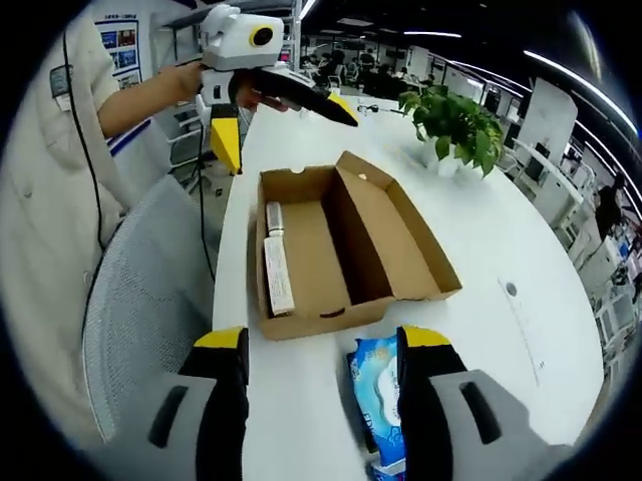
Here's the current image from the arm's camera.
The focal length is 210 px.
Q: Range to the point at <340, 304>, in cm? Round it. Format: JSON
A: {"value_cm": 31}
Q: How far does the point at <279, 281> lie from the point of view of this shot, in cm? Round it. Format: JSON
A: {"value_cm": 26}
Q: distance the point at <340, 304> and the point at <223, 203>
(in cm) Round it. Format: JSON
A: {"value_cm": 155}
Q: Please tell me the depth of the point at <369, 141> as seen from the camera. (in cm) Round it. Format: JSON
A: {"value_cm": 73}
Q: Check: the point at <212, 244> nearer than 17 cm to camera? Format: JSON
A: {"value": false}
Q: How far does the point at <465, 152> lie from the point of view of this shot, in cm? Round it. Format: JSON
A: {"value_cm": 46}
